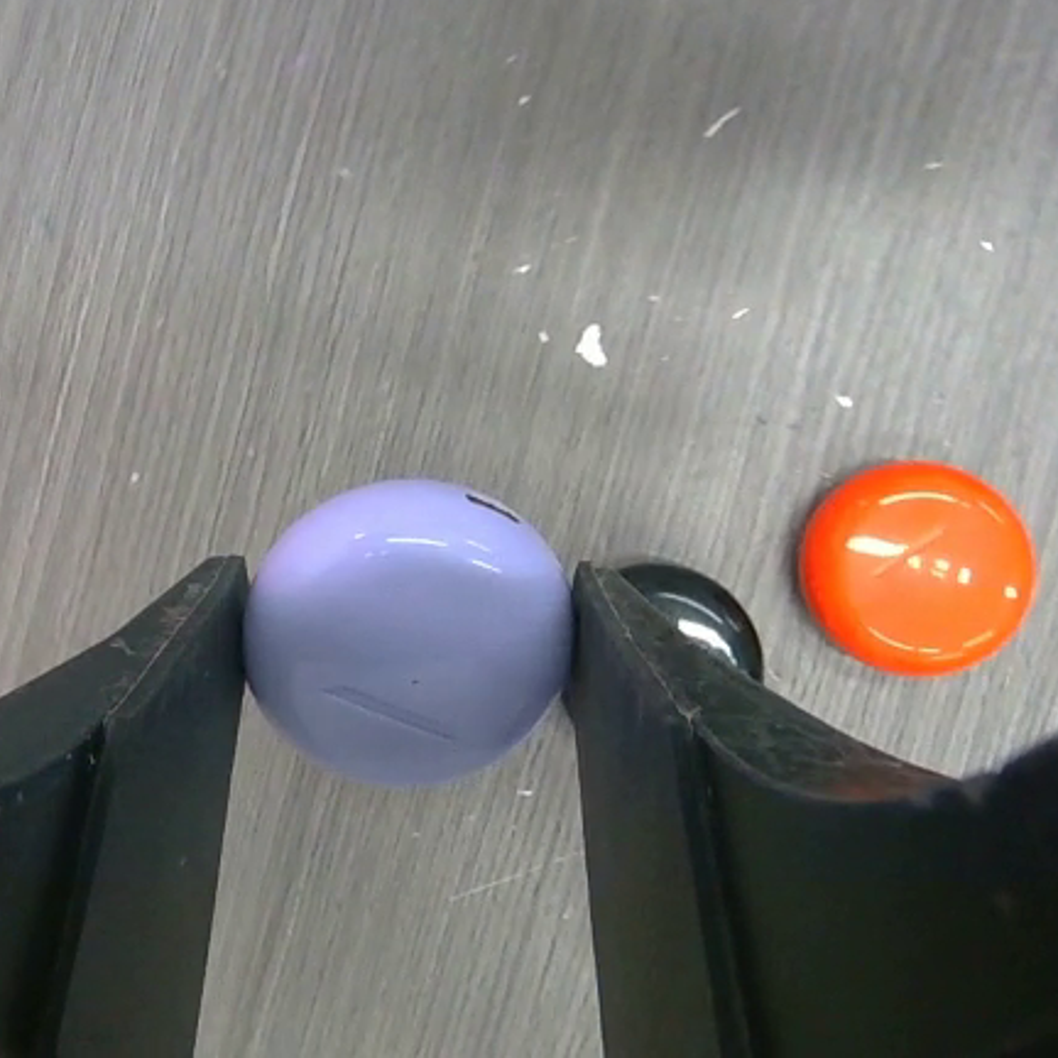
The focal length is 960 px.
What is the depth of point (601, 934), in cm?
11.7
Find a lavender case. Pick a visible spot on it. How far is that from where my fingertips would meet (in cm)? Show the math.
Where the fingertips would meet: at (399, 583), depth ~ 14.9 cm
Lavender case: at (407, 630), depth ~ 13.0 cm
Ahead = object depth - fingertip depth = 13.0 - 14.9 = -1.9 cm
Right of the fingertips ~ 0.1 cm
Down from the fingertips ~ 0.4 cm
Straight-line distance = sqrt(ahead**2 + right**2 + down**2) = sqrt((-1.9)**2 + 0.1**2 + 0.4**2) = 1.9 cm
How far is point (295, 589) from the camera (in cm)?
13.0
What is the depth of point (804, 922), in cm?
5.9
